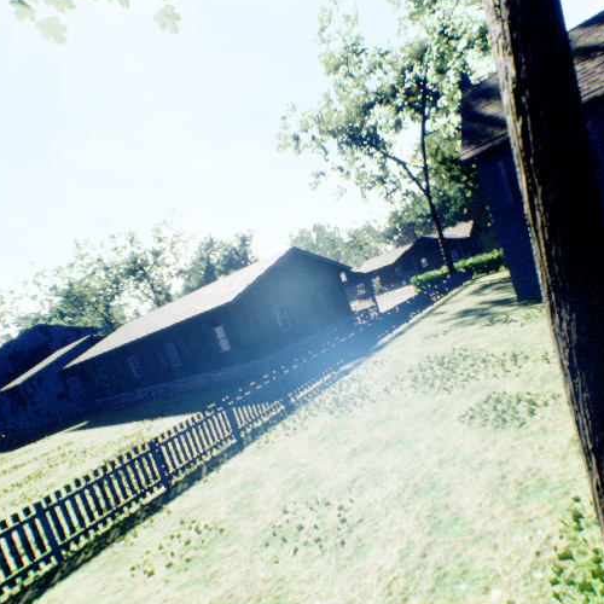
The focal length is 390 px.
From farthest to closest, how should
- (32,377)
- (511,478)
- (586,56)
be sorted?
1. (32,377)
2. (586,56)
3. (511,478)

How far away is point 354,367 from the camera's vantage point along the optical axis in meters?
15.9

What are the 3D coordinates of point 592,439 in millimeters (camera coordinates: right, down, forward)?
(2350, 1113, 2965)

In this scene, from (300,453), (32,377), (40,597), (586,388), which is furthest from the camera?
(32,377)

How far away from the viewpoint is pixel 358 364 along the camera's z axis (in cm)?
1629

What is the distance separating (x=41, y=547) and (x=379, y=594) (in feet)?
23.2

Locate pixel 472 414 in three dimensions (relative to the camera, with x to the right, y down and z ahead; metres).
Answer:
(3.44, 2.28, 7.50)

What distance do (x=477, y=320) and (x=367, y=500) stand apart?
42.3 ft

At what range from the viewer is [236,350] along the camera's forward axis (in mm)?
21874

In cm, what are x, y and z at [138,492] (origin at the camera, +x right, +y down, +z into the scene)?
(-425, 500, 1000)

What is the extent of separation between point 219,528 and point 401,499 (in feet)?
10.6

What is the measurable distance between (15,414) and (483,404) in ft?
147

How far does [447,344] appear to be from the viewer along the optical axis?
14.2 m

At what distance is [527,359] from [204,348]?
59.4ft

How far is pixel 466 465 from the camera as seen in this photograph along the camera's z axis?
232 inches

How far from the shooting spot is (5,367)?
40.0 metres

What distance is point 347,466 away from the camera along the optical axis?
7.30 m

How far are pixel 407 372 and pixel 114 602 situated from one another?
9450mm

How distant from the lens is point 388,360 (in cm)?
1503

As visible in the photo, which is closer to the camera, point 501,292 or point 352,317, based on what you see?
point 501,292

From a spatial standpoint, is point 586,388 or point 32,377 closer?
point 586,388

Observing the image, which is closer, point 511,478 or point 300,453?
point 511,478

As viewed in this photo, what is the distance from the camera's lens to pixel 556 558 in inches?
145
